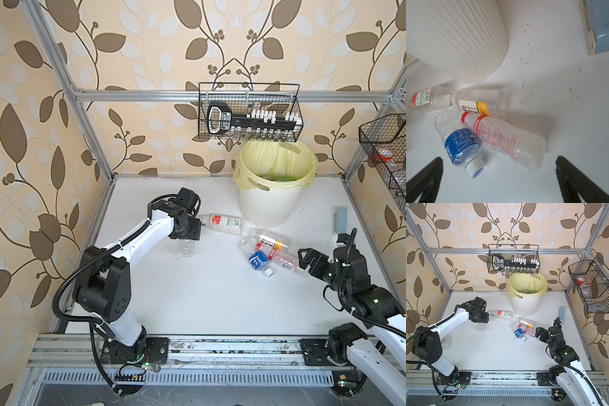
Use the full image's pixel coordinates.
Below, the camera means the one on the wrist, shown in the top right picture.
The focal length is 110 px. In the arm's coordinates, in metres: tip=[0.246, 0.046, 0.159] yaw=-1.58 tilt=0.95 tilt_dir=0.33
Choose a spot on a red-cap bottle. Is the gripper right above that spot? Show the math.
Red-cap bottle: pixel (501, 139)
Going straight down, the gripper lands at: (524, 157)
Offset right in the image ≈ -0.037 m
Offset up in the image ≈ 0.027 m
Image right, in the arm's axes = (cos(yaw), sin(yaw)) = (cos(-1.58), sin(-1.58)) = (-0.009, -1.000)
Image up, in the arm's axes = (-sin(yaw), cos(yaw)) = (1.000, -0.009)
Move = offset right · image right + offset up · image up = -0.037 · (-0.009, -1.000) + 0.027 · (1.000, -0.009) = (0.027, 0.037) m
Goal = tip + move = (0.246, 0.046) + (0.027, 0.037) = (0.273, 0.083) m
Length of the move = √(0.027² + 0.037²) = 0.046 m
Lined up (within 0.02 m)? 0.046 ≥ 0.02, so no
